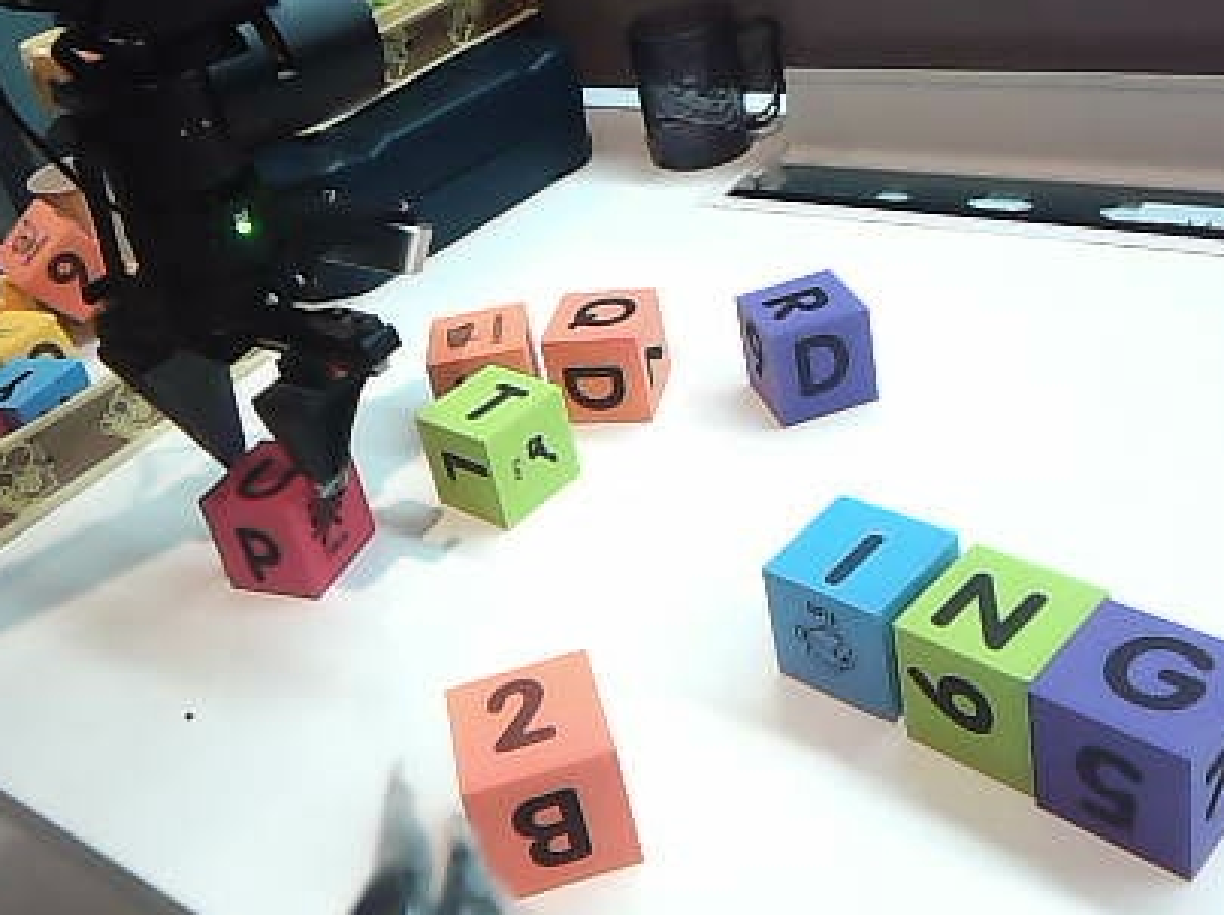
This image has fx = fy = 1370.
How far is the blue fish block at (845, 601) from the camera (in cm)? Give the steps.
Actual size ≈ 6.8 cm
Edges: (814, 687), (880, 508)
Apparent size = √((880 − 814)² + (687 − 508)²) = 191 px
Distance from the camera = focal length × actual size / apparent size = 1370 × 6.8 / 191 = 48.8 cm
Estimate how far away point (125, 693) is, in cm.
58.6
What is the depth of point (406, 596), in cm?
60.3
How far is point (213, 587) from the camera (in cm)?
64.1
